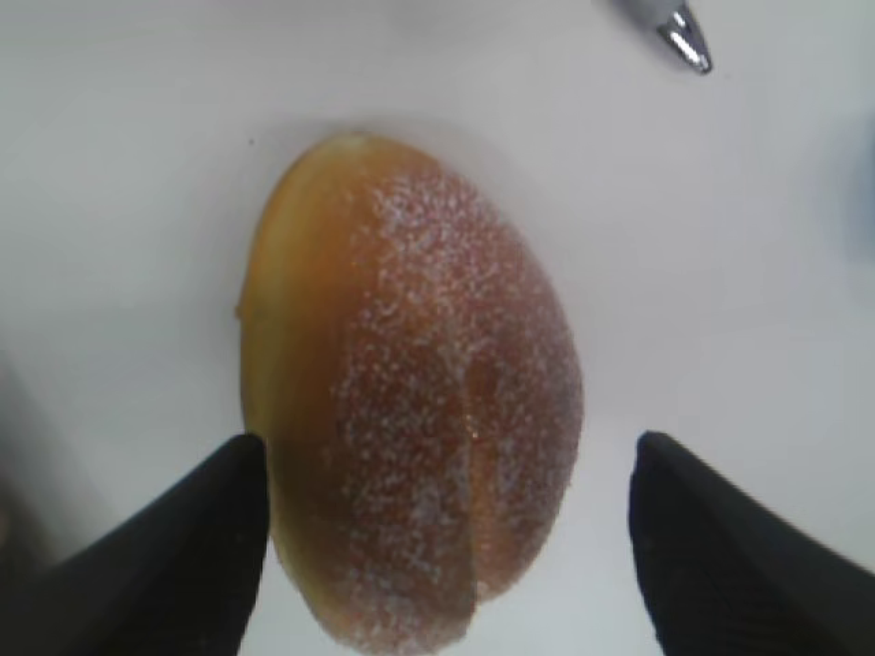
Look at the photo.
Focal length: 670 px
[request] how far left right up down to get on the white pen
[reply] 45mm to the right; 78mm up
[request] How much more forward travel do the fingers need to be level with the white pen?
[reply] 53mm
